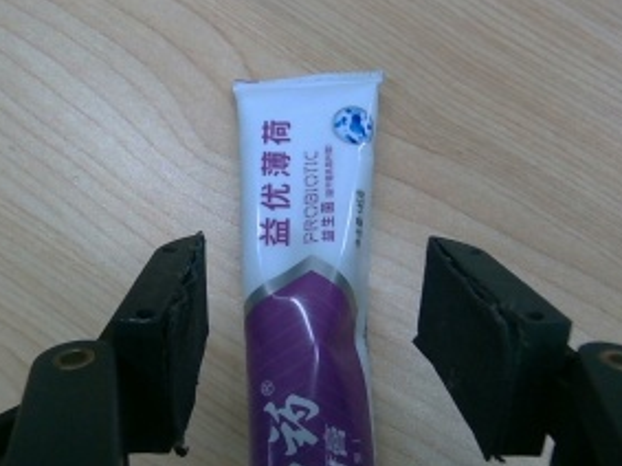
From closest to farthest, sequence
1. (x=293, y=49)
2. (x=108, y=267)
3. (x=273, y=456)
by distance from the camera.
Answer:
(x=273, y=456)
(x=108, y=267)
(x=293, y=49)

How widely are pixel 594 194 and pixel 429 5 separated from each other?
0.08m

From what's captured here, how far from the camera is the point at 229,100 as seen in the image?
6.03 inches

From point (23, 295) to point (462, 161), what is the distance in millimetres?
139

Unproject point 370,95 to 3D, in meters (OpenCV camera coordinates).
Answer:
(0.017, -0.040, 0.142)

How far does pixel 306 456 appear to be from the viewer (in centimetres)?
10.7

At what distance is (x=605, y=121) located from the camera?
0.16 metres

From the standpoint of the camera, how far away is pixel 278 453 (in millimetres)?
107

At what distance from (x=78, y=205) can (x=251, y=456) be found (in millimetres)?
89

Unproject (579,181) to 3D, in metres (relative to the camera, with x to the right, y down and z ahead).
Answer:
(0.083, -0.016, 0.155)

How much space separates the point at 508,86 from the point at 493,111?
0.01 meters

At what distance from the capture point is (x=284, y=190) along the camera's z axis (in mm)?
131

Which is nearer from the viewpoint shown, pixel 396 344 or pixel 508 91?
pixel 396 344

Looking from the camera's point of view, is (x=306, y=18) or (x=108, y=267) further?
(x=306, y=18)

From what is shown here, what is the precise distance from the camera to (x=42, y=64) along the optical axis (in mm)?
151

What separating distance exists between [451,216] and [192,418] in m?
0.10

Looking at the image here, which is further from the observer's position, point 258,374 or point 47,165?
point 47,165

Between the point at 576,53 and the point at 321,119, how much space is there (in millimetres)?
94

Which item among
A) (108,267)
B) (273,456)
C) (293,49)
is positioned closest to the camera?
(273,456)

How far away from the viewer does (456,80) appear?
0.16m

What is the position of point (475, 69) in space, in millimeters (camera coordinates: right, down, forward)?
(54, -54, 162)

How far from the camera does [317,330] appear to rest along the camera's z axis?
0.381ft

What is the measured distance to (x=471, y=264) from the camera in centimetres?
8.7
